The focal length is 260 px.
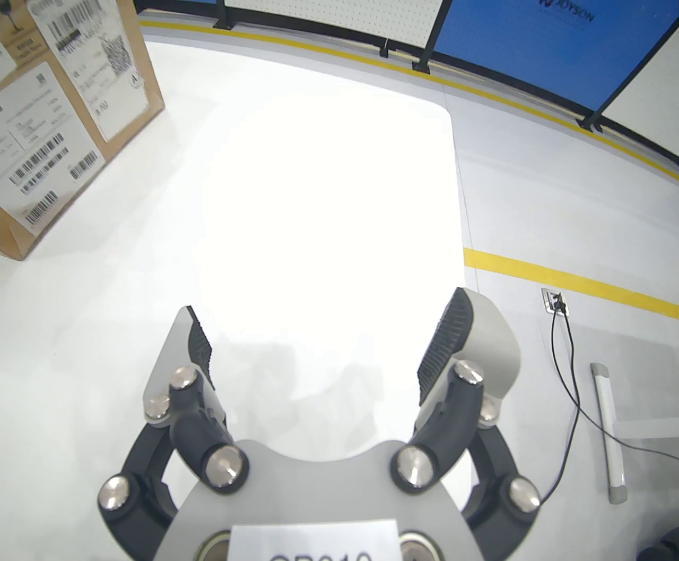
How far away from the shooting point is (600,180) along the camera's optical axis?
62.14 inches

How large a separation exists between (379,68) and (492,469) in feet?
7.513

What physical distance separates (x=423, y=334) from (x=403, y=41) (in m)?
2.383

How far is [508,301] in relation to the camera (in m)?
0.972

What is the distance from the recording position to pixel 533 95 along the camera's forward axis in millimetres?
1881

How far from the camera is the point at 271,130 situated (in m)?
0.302

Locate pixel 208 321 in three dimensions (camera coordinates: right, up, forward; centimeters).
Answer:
(-9.3, -3.2, 19.9)

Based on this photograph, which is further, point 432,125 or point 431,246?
point 432,125

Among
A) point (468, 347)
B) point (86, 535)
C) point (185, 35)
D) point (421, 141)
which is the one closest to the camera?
point (468, 347)

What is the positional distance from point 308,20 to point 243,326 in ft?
7.904

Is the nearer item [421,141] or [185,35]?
[421,141]

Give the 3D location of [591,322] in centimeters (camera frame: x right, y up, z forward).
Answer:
(110.6, -17.0, 99.6)

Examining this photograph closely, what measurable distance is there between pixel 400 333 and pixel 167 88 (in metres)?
0.411

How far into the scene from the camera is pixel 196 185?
0.254 meters

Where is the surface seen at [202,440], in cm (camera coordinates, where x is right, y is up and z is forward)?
(-3.2, -4.0, 6.4)

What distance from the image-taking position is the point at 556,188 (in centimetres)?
142.0

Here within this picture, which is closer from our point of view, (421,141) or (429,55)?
(421,141)

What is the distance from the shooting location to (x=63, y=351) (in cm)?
17.6

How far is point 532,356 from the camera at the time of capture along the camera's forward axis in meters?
0.880

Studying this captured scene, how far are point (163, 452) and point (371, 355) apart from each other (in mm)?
151

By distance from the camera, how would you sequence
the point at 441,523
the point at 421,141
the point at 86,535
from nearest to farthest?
the point at 441,523 < the point at 86,535 < the point at 421,141

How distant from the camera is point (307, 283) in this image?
22.3 cm

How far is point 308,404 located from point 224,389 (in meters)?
0.060
